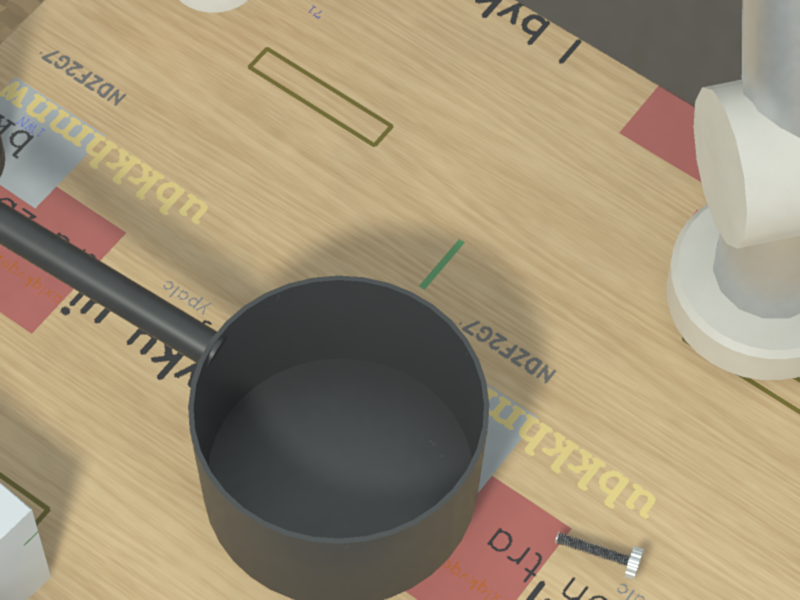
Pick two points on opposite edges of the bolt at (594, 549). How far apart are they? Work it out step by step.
Actual size ≈ 5.1 cm
Opposite edges: (556, 537), (638, 564)
Size in pixels = sqrt((638 - 556)^2 + (564 - 537)^2) = 86 px
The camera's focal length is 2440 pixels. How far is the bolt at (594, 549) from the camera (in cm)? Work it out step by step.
Depth = focal length * actual size / size in pixels = 2440 * 5.1 / 86 = 144.7 cm
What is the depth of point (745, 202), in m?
1.334
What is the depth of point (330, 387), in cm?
148.3
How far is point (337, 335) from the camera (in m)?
1.469
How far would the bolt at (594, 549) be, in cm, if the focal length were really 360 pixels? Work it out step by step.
Depth = focal length * actual size / size in pixels = 360 * 5.1 / 86 = 21.3 cm
